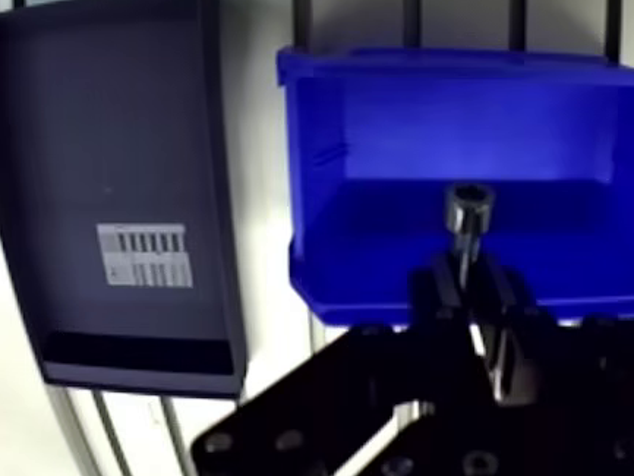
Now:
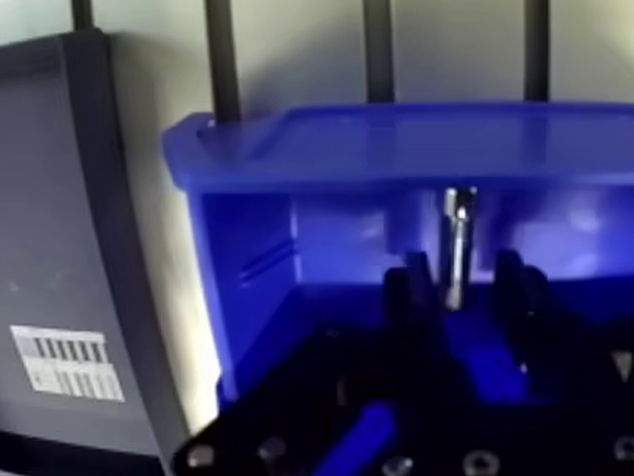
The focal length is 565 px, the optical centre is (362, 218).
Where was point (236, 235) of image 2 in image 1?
[314, 130]
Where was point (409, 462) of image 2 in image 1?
on the gripper
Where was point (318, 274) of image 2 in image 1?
[365, 172]
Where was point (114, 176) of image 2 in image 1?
[217, 92]
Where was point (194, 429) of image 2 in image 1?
[247, 313]
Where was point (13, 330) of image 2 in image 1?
[99, 227]
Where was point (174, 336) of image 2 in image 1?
[243, 226]
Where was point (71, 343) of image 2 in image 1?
[152, 236]
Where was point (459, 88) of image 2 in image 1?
[464, 40]
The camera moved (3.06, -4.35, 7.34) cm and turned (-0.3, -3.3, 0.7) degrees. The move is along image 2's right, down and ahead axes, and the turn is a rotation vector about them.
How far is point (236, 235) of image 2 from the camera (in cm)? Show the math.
In image 1: (314, 130)
Lens distortion: small
Corrected for the turn = (314, 130) rotated by (0.3, 3.3, -0.7) degrees = (346, 128)
Disparity in x = 346 - 236 = 110 px
Pixels from centre = 346 - 362 = -16 px
Depth = (focal length · move right - pixels from centre · move ahead) / disparity = (565 · 3.06 - (-16) · 7.34) / 110 = (1728.9 - (-117.44)) / 110 = 1846.34 / 110 = 16.8 cm
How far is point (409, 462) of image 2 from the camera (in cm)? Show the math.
In image 1: it moves with the camera, so can't triangulate
Depth by eye ≈ 9.0 cm
